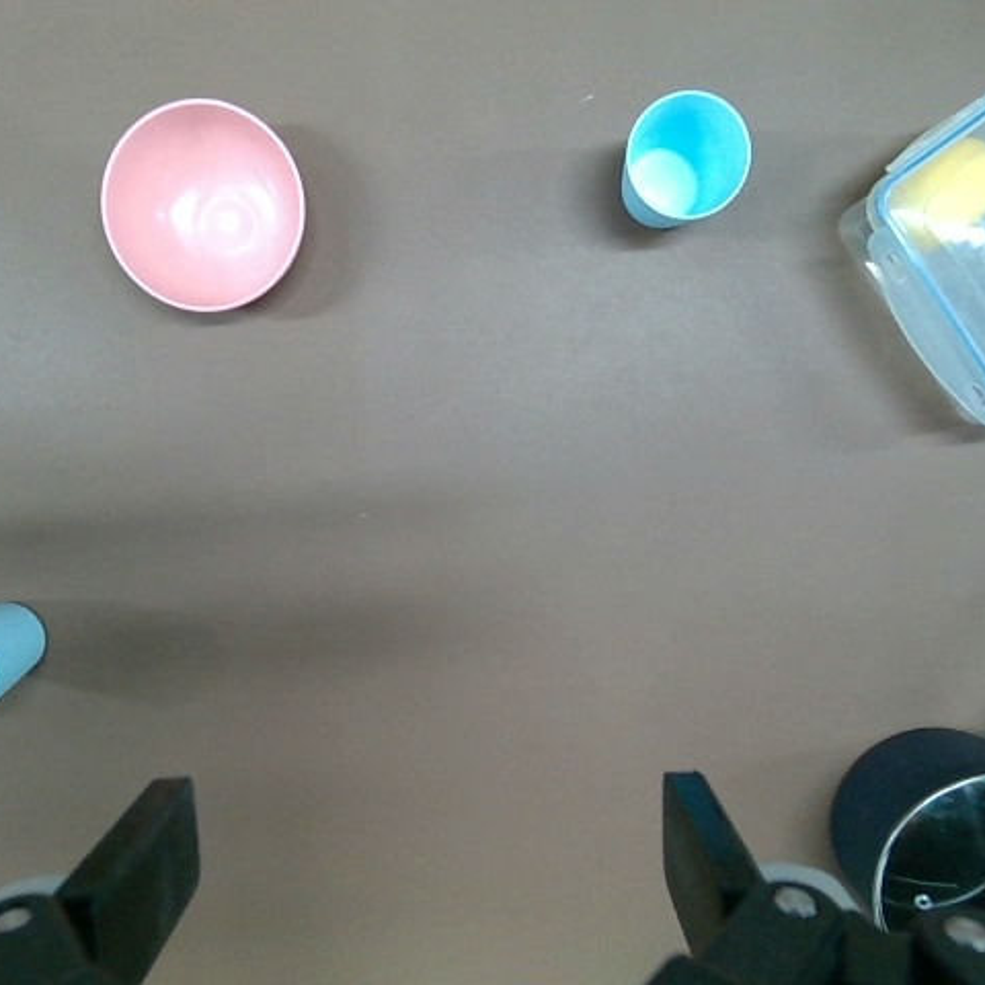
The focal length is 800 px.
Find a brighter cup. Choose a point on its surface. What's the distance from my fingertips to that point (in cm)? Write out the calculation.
Where the fingertips would meet: at (432, 784), depth ≈ 16.4 cm
Brighter cup: at (688, 144), depth ≈ 54.8 cm
Forward = object depth - fingertip depth = 54.8 - 16.4 = 38.4 cm
Right of the fingertips ≈ 15.2 cm
Down from the fingertips ≈ -30.3 cm
Distance = sqrt(forward^2 + right^2 + down^2) = sqrt(38.4^2 + 15.2^2 + (-30.3)^2) = 51.2 cm
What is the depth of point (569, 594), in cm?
60.5
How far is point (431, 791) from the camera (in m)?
0.628
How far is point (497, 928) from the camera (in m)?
0.644
